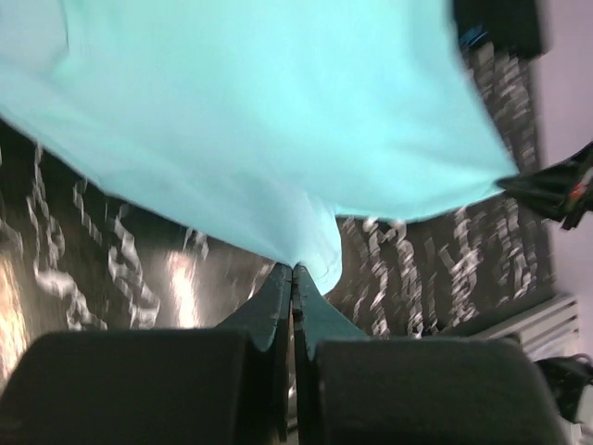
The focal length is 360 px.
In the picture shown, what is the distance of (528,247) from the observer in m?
0.655

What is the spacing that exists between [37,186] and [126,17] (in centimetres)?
16.3

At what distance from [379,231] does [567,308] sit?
51.7 cm

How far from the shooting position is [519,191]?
18.17 inches

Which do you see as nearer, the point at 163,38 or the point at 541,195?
the point at 163,38

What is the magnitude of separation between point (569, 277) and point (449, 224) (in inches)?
14.44

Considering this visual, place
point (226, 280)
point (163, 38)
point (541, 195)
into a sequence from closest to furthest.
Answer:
point (163, 38) < point (226, 280) < point (541, 195)

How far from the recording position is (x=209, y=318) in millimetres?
368

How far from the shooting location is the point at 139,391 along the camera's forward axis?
0.031 m

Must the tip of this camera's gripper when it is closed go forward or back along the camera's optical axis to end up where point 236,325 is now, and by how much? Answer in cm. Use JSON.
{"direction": "back", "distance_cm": 7.0}

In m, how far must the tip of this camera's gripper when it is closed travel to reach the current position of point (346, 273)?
0.312

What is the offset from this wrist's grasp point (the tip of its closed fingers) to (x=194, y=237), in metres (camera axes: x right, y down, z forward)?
(-0.102, -0.007, 0.214)

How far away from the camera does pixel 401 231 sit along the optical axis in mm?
500

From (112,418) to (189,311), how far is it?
0.348 meters

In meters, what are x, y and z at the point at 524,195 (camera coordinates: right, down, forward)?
(0.290, -0.039, 0.458)

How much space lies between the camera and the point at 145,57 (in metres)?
0.320

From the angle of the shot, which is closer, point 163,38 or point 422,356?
point 422,356

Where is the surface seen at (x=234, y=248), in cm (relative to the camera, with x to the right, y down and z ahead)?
(-6.7, 2.4, 38.3)

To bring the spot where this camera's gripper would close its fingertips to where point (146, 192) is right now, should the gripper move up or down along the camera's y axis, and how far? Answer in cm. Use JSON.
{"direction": "up", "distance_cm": 5.1}

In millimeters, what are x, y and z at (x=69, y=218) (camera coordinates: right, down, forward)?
(-198, -7, 310)

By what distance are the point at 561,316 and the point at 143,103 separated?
81.6 cm

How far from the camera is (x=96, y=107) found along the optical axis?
30.6cm

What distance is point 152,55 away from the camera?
1.057ft

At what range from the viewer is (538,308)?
66.9 cm

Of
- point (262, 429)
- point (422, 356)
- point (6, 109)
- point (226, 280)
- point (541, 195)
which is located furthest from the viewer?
point (541, 195)

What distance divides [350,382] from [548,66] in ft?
2.837

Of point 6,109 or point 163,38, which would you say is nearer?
point 6,109
